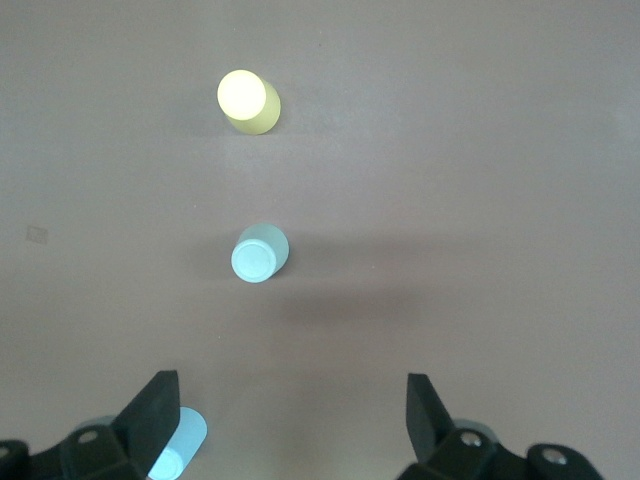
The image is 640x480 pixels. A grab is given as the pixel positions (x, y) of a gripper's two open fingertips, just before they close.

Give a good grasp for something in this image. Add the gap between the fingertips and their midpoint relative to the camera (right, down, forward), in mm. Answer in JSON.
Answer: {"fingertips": [[236, 235], [284, 271]], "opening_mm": 79, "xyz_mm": [-82, 16, 510]}

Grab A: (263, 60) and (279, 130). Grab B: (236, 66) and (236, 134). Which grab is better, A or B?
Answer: B

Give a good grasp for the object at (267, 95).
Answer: [[229, 127], [273, 78]]

